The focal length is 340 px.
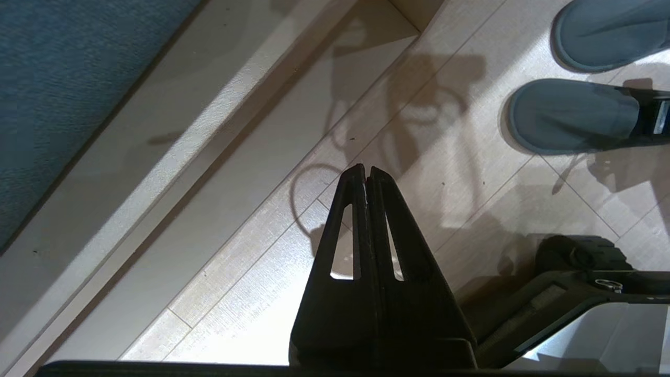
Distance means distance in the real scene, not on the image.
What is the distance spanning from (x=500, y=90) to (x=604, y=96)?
0.145 metres

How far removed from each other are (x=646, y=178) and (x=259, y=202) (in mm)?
595

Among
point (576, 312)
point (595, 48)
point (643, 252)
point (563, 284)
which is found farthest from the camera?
point (643, 252)

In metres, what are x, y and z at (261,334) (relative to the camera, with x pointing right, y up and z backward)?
(-0.124, -0.243, -0.573)

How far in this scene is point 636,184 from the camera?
53.0 cm

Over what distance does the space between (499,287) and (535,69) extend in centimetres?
34.6

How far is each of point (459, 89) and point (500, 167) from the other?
137mm

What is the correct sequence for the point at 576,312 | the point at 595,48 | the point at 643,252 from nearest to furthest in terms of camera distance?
the point at 576,312 → the point at 595,48 → the point at 643,252

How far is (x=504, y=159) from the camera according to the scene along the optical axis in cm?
52.7

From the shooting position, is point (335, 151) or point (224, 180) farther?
point (335, 151)

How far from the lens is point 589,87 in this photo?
1.633ft

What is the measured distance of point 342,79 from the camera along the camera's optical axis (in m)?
0.440

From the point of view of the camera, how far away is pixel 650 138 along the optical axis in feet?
1.596

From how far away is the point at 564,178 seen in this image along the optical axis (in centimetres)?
53.0

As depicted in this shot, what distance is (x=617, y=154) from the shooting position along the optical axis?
0.524 metres

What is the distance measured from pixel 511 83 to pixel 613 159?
0.666 ft

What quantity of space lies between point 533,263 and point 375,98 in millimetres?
369

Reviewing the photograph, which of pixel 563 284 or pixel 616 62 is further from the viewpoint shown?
pixel 616 62

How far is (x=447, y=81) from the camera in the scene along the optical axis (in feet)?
1.680

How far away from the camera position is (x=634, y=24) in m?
0.487

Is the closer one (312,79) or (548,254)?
(312,79)

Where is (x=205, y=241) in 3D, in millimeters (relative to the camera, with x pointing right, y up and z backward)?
(-181, -71, -476)

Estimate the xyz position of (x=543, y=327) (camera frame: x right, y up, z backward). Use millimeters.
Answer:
(196, -129, -317)
